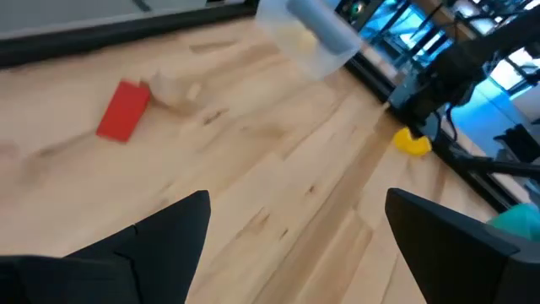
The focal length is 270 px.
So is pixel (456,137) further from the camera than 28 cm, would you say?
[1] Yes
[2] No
[1] Yes
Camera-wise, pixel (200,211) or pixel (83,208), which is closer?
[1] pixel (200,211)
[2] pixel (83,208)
[1] pixel (200,211)
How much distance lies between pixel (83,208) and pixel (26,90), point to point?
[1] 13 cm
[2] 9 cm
[1] 13 cm
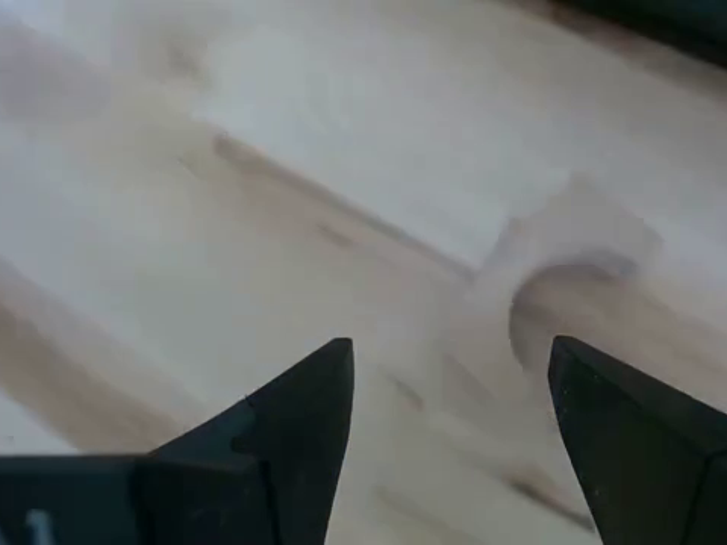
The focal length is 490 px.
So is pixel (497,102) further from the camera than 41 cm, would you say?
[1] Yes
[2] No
[2] No
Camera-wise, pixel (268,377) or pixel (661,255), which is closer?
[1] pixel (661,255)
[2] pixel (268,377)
[1] pixel (661,255)
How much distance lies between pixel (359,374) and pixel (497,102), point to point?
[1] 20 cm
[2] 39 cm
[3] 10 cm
[3] 10 cm
